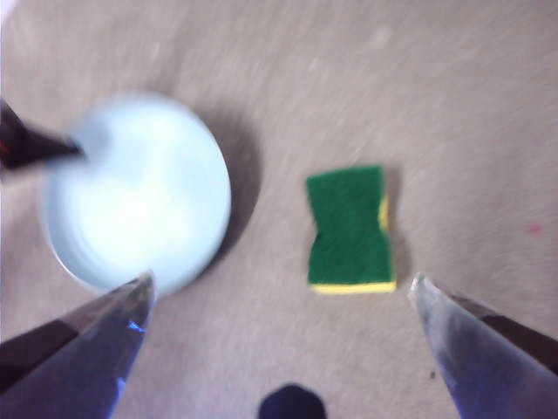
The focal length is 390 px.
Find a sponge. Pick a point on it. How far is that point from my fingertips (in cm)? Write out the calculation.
Where the fingertips would meet: pixel (285, 284), depth ≈ 13.4 cm
Sponge: pixel (351, 229), depth ≈ 31.5 cm
Ahead = object depth - fingertip depth = 31.5 - 13.4 = 18.1 cm
Right of the fingertips ≈ 5.3 cm
Down from the fingertips ≈ -0.9 cm
Total distance = sqrt(ahead^2 + right^2 + down^2) = sqrt(18.1^2 + 5.3^2 + (-0.9)^2) = 18.9 cm
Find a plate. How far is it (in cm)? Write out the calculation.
Pixel: (139, 197)
Opposite edges: (91, 287), (189, 110)
Size in pixels = sqrt((189 - 91)^2 + (287 - 110)^2) = 202 px
True size ≈ 20.4 cm
Distance = focal length * true size / size in pixels = 390 * 20.4 / 202 = 39.4 cm
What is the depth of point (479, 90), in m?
0.348
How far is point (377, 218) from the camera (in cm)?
31.2
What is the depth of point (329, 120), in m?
0.394
